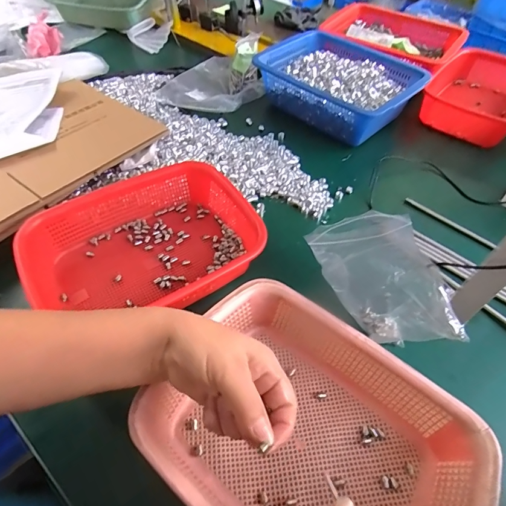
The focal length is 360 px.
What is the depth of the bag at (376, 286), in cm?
43.1
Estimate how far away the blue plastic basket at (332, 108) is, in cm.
77.1
